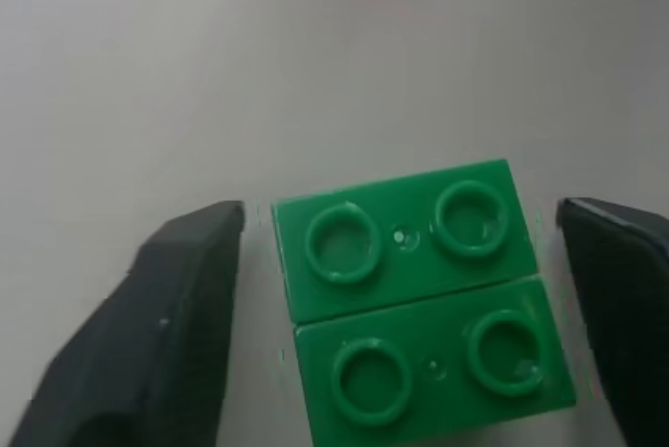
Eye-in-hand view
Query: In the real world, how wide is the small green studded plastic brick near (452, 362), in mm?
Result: 16 millimeters
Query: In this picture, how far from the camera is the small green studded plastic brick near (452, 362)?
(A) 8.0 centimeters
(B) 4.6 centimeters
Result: (A)
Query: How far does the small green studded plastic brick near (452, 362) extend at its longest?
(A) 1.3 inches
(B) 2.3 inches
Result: (A)
